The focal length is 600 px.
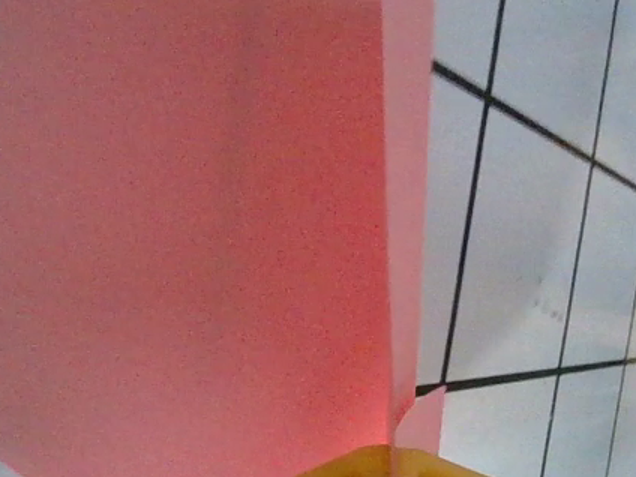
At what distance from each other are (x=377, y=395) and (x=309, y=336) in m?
0.04

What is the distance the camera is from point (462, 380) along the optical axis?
8.17 inches

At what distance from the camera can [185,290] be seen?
0.412 feet

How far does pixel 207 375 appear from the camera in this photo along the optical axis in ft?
0.43

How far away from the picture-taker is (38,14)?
0.10 meters

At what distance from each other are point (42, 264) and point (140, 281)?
18mm

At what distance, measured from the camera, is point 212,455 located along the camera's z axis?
134mm

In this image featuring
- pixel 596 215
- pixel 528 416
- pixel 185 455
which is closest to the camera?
pixel 185 455

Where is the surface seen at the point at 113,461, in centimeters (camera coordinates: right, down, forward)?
(-4.0, 4.4, 11.8)

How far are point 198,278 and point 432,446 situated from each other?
0.11 meters

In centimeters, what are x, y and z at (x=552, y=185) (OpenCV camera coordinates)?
(9.9, -2.2, 24.2)

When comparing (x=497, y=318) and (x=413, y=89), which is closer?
(x=413, y=89)

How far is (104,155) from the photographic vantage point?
112mm

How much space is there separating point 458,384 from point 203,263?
116mm

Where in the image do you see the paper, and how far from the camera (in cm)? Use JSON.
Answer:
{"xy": [185, 243], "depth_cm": 12.5}

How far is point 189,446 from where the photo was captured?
0.427 feet

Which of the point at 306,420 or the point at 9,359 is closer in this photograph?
the point at 9,359

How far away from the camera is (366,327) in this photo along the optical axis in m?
0.17
